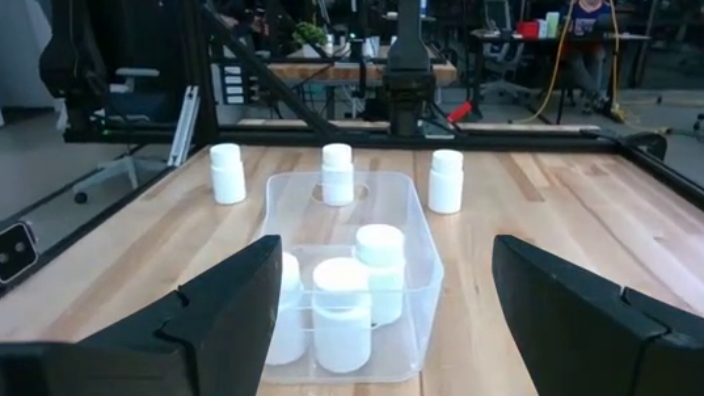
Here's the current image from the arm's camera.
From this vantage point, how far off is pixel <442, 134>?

29.6 inches

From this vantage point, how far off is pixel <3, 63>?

135.4 inches

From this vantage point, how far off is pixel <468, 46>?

138.8 inches

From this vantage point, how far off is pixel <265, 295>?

3.6 inches

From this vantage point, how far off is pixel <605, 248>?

17.1 inches

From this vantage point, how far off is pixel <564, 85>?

132.5 inches

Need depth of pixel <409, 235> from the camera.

14.6 inches

